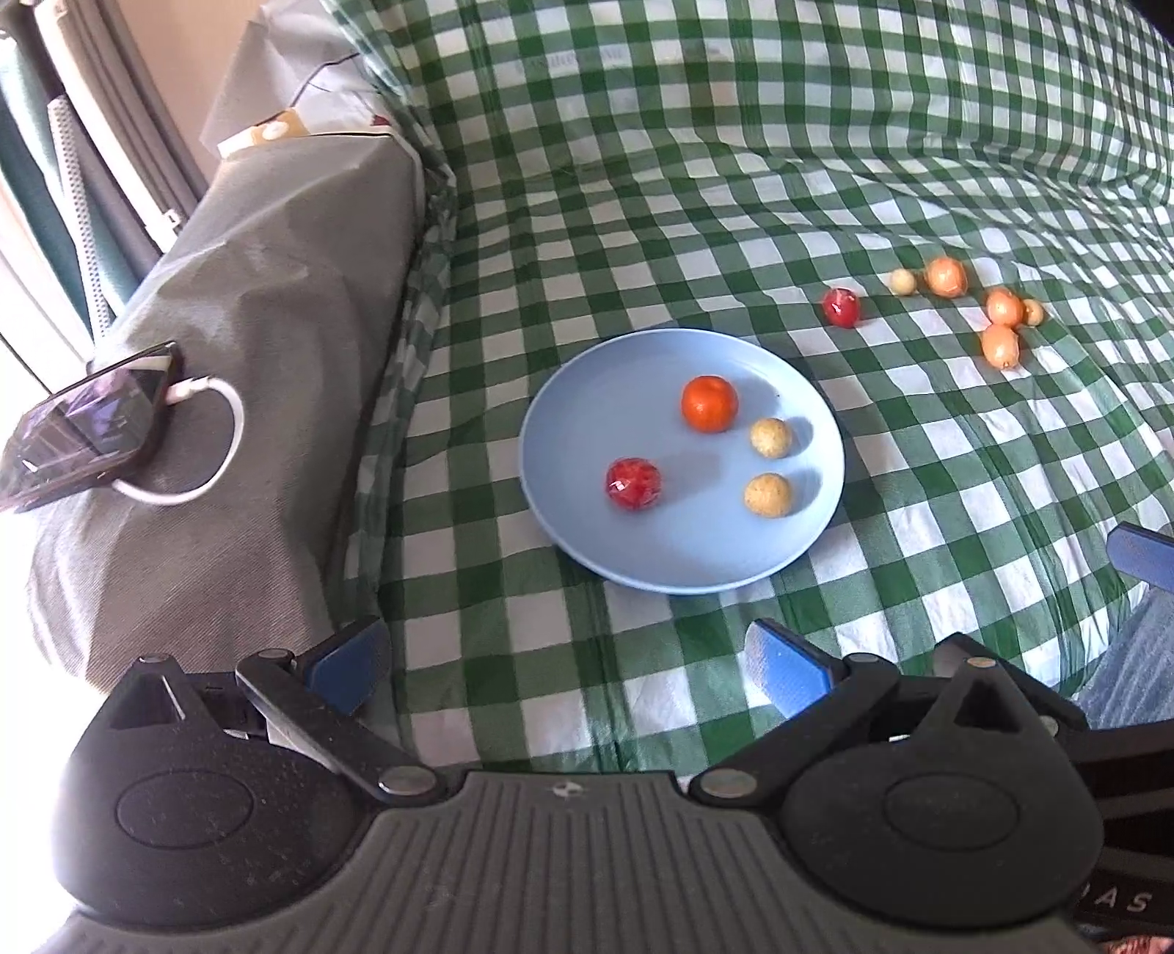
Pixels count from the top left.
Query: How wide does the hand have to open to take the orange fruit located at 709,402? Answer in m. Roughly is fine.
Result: 0.04 meters
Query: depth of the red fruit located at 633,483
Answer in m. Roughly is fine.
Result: 0.31 meters
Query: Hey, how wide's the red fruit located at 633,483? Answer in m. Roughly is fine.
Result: 0.03 meters
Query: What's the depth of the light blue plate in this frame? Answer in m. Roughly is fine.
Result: 0.36 meters
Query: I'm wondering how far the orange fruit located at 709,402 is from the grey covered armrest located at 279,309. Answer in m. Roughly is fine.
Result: 0.27 meters
